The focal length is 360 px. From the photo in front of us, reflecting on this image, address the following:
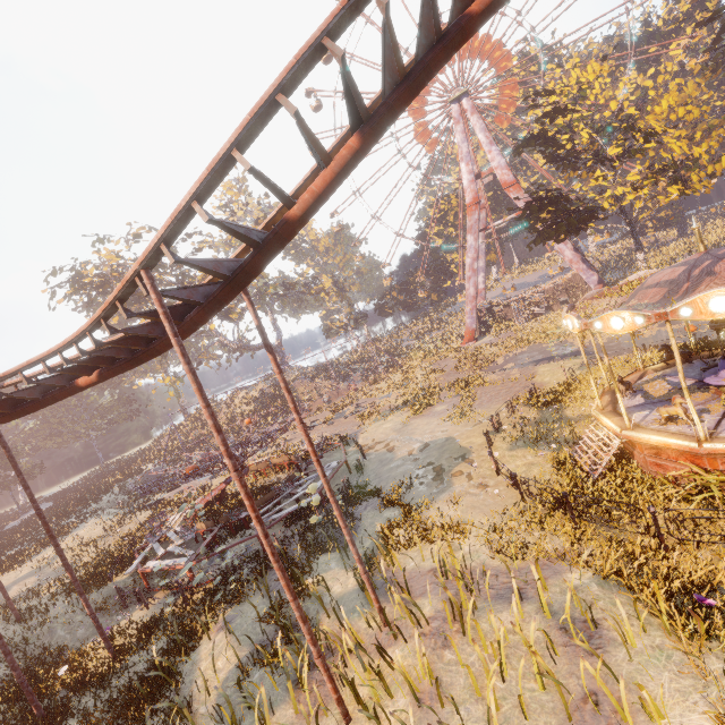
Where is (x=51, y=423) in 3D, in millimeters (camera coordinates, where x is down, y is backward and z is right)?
(10402, -62219, -53372)

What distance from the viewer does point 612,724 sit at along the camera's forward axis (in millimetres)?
5426

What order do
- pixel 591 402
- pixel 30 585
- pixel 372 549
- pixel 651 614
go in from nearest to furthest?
1. pixel 651 614
2. pixel 372 549
3. pixel 591 402
4. pixel 30 585

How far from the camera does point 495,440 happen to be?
1692 centimetres

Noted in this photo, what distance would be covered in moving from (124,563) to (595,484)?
22376 mm

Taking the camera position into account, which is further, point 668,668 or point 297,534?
point 297,534

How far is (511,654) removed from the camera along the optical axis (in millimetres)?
7129

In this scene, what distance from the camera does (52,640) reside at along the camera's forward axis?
14633mm

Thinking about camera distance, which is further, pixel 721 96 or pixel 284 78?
pixel 721 96

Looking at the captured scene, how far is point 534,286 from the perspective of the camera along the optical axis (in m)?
64.2

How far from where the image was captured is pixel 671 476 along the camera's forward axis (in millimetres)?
10367

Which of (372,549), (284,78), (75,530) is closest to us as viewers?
(284,78)

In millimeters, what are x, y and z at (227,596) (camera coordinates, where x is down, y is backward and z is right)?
(8863, -13734, -5129)

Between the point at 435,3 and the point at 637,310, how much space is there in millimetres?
8070

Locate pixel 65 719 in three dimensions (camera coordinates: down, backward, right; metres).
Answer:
(10.22, -10.37, -8.50)

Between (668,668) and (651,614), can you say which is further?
(651,614)

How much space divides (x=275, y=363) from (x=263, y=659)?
8071 mm

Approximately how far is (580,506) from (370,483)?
992cm

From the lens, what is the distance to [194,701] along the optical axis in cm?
955

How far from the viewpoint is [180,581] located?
51.6ft

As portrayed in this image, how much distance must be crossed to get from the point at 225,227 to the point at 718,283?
11845 millimetres

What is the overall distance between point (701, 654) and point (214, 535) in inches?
669

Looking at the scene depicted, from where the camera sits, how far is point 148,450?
56281 mm
